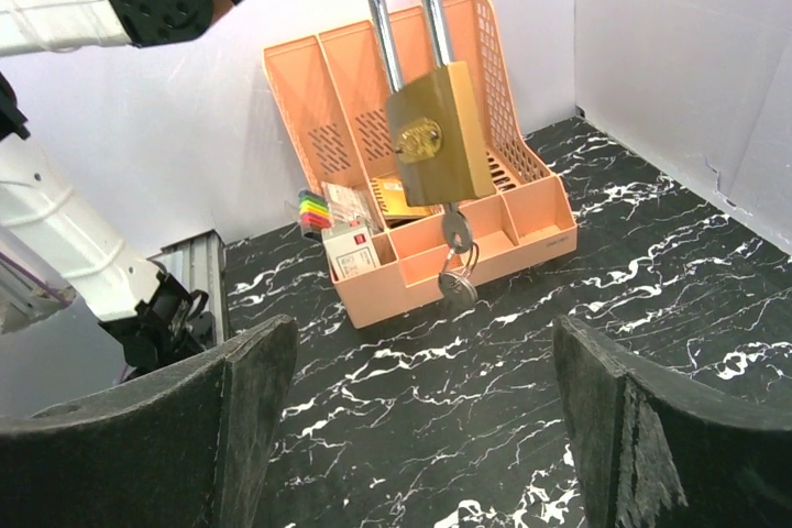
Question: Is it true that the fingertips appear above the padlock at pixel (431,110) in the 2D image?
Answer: No.

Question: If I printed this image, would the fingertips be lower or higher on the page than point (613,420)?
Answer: In the image, the fingertips appear higher than point (613,420).

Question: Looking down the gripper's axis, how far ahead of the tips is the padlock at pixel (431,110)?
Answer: 2.6 in ahead.

